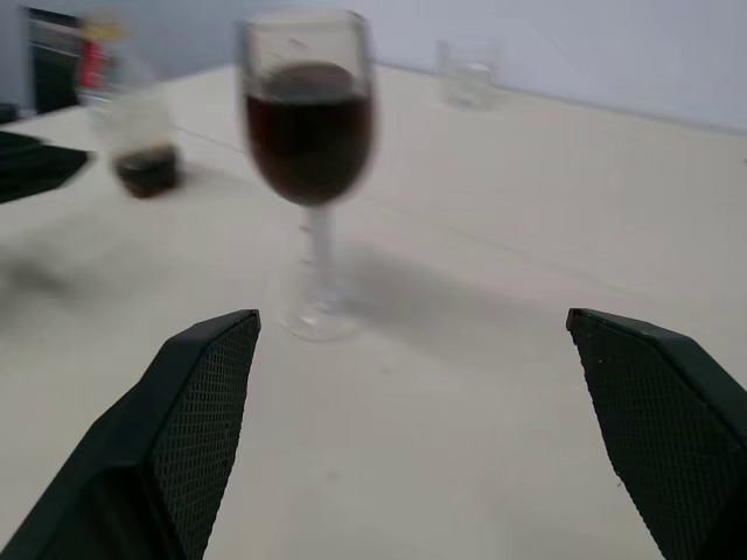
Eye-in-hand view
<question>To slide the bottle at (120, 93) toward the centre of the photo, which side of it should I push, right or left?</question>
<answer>left</answer>
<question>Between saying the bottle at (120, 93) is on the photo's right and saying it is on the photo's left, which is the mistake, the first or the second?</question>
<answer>the first</answer>
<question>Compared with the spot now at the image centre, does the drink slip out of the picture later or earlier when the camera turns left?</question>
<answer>later</answer>
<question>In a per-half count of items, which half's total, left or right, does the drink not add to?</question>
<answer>right</answer>
